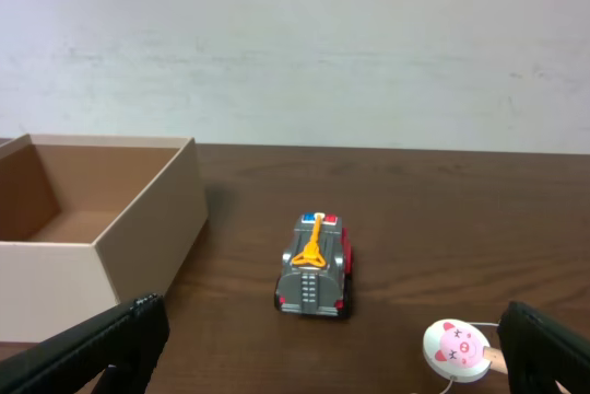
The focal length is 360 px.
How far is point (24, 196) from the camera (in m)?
0.373
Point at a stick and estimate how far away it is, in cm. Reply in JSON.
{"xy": [494, 358], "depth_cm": 26.0}
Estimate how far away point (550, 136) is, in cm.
60.4
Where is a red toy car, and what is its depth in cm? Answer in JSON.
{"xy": [316, 269], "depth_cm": 27.5}
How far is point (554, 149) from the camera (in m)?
0.617
